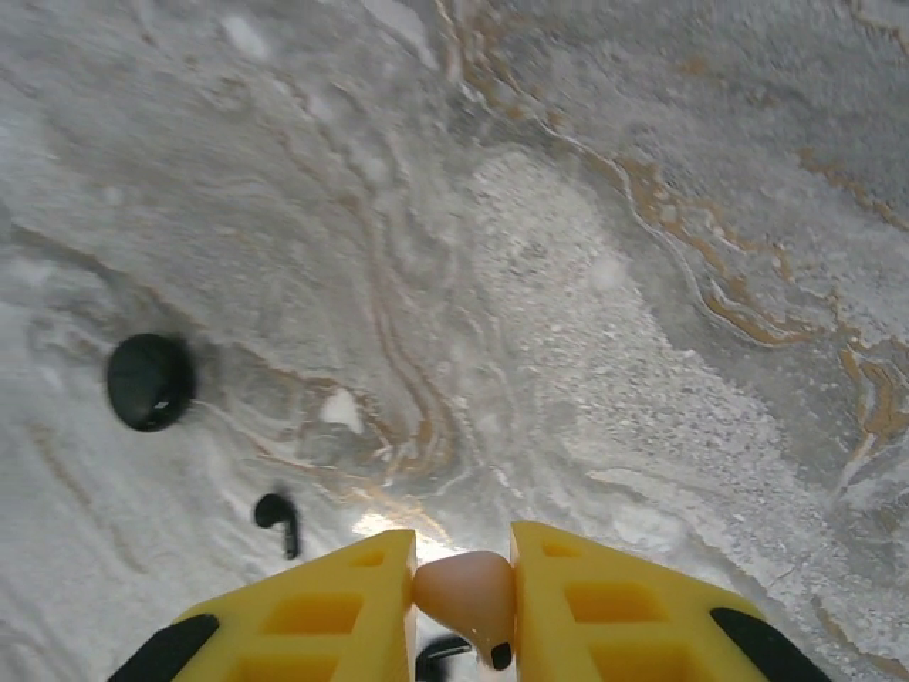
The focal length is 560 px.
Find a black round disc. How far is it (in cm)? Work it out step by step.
Pixel: (149, 381)
Edges: (150, 334), (150, 431)
Apparent size = 431 - 334 = 97 px
Real size ≈ 4.8 cm
Distance = focal length * real size / apparent size = 560 * 4.8 / 97 = 27.7 cm
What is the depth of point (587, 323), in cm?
20.4
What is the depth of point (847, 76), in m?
0.170
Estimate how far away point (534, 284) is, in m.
0.211
